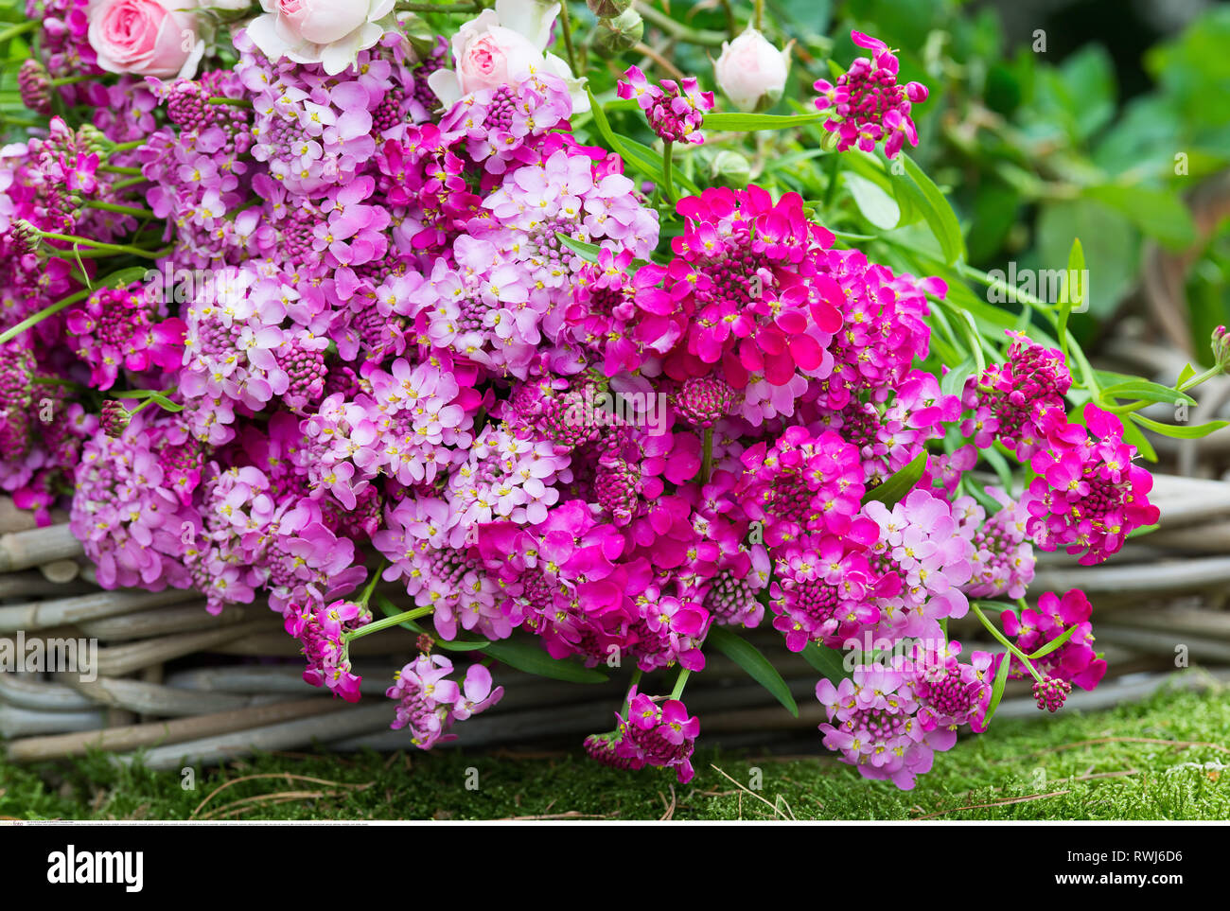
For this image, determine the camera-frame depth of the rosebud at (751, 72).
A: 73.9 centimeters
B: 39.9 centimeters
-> B
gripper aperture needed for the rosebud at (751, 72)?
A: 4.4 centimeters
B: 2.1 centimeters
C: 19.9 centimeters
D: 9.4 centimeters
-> B
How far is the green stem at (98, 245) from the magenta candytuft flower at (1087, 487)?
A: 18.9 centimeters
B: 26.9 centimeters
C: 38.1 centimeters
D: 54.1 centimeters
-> B
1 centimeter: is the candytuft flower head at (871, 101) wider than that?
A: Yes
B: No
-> A
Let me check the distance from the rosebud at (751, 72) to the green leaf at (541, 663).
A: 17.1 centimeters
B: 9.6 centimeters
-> A
